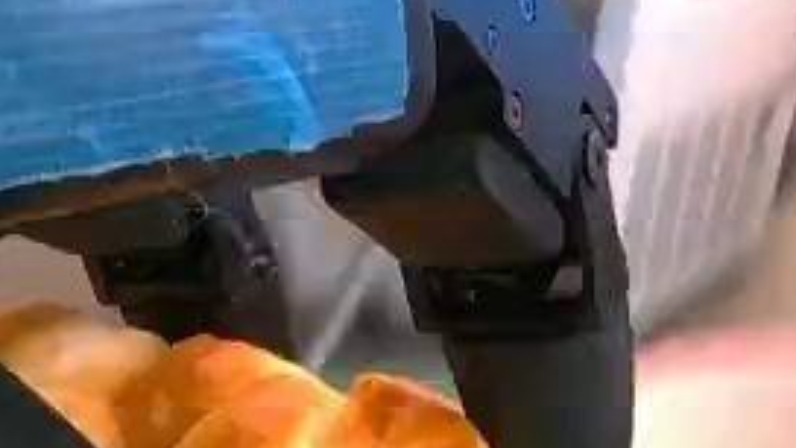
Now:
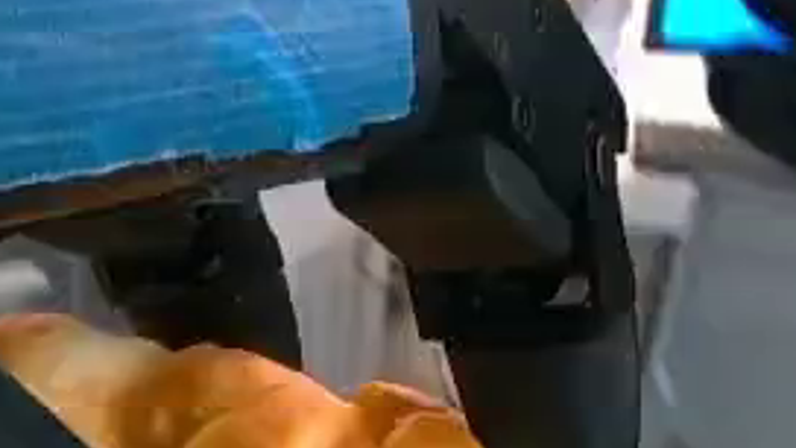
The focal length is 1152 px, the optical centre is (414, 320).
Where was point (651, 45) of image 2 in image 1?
out of view
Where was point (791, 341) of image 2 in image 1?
out of view
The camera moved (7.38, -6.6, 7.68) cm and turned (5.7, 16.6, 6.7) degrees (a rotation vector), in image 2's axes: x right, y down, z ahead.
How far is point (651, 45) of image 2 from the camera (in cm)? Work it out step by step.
Match in image 1: out of view, so can't triangulate
Estimated depth: about 121.5 cm
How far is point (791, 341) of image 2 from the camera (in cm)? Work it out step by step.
Match in image 1: out of view, so can't triangulate
Estimated depth: about 99.3 cm
